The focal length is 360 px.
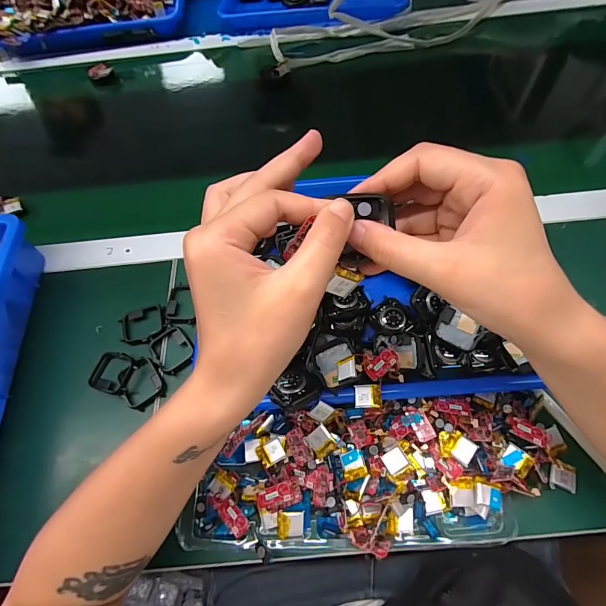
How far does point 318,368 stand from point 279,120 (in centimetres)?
97.7

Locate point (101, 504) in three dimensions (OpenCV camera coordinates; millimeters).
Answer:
(-112, 112, 213)

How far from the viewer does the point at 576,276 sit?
379mm

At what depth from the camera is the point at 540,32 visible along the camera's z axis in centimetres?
64.5

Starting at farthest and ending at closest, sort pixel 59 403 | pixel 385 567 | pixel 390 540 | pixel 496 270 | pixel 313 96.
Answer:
pixel 313 96 > pixel 385 567 > pixel 59 403 > pixel 390 540 > pixel 496 270

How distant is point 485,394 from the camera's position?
30.6cm

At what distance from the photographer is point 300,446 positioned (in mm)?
304

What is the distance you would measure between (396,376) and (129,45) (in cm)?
74.4

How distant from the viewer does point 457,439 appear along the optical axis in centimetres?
27.8

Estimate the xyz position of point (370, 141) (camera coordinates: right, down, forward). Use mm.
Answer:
(218, -515, 1140)

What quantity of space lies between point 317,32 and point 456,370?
60.1 centimetres

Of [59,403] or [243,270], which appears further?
[59,403]

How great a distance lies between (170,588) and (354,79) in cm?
130.2

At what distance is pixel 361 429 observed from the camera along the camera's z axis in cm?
29.6

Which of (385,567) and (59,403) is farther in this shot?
(385,567)

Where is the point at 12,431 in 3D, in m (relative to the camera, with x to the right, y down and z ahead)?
(-0.277, 0.122, 0.370)

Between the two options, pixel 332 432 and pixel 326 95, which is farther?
pixel 326 95

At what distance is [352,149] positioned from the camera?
1.156 m

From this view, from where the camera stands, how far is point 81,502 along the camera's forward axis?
22.0 centimetres

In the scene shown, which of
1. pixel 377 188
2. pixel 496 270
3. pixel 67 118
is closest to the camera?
pixel 496 270

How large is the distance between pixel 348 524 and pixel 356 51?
0.653 m

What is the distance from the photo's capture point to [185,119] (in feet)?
3.819

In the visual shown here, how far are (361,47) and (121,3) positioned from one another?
42.2cm
